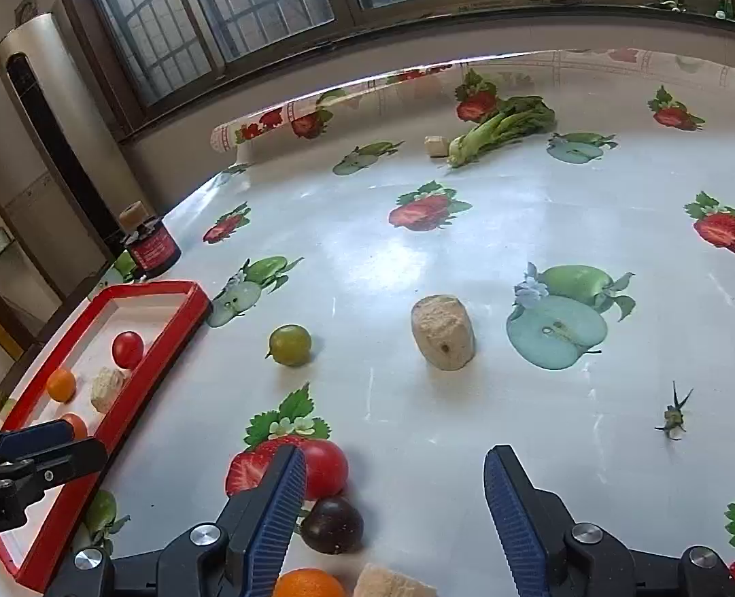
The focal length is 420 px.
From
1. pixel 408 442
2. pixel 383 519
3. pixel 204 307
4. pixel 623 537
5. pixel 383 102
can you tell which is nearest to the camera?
pixel 623 537

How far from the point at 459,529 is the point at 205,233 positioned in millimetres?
475

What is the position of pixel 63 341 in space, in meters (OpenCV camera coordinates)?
(-0.354, 0.038, 0.391)

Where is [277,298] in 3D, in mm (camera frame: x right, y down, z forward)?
(-74, 0, 339)

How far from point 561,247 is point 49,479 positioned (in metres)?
0.34

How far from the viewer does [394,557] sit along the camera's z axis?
16.0 centimetres

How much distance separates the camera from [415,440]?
20.3 cm

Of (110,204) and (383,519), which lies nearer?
(383,519)

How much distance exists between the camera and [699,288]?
0.682 feet

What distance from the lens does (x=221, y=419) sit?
0.26 m

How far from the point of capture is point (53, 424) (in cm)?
20.2

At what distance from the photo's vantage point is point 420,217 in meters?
0.36

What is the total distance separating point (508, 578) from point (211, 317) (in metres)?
0.31

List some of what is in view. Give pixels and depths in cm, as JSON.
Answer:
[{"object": "leafy vegetable", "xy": [501, 128], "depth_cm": 42.6}]

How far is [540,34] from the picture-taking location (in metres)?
0.95

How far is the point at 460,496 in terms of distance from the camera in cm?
17.2

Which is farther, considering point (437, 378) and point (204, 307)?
point (204, 307)

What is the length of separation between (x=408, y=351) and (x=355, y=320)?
2.08 inches
